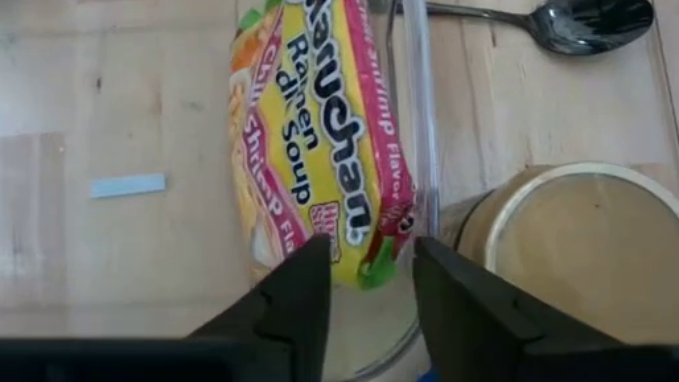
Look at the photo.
### Of point (667, 42) and point (470, 361), which is a longer way from the camera?
point (667, 42)

### Let me know the depth of point (653, 336).
10.6 cm

### Point (607, 128) or point (250, 222), farther from camera?
point (607, 128)

### is point (373, 332) further away than 50 cm from cam
no

